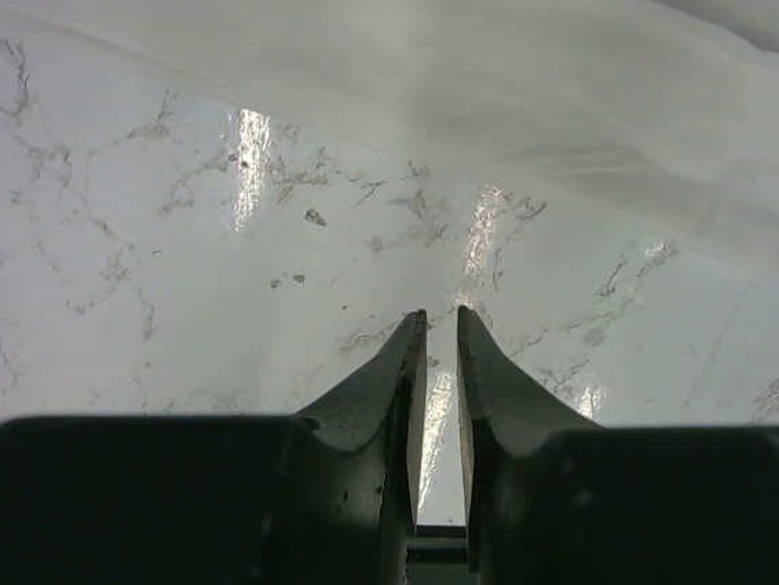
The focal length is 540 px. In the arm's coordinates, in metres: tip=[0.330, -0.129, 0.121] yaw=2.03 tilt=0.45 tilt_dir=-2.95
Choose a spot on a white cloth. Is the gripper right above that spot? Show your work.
White cloth: pixel (457, 44)
Going straight down, the gripper lands at: (410, 193)
Gap right in the picture ≈ 0.022 m
Gap up in the picture ≈ 0.064 m
Picture right, in the arm's axes = (cos(yaw), sin(yaw)) = (cos(2.03), sin(2.03)) = (-0.443, 0.896)
Picture up, in the arm's axes = (-sin(yaw), cos(yaw)) = (-0.896, -0.443)
Move = gap right * picture right + gap up * picture up = 0.022 * (-0.443, 0.896) + 0.064 * (-0.896, -0.443) = (-0.067, -0.009) m
Target = tip + move = (0.330, -0.129) + (-0.067, -0.009) = (0.263, -0.138) m
Length of the move = sqrt((-0.067)^2 + (-0.009)^2) = 0.068 m
Lined up (within 0.02 m)? 0.068 >= 0.02, so no
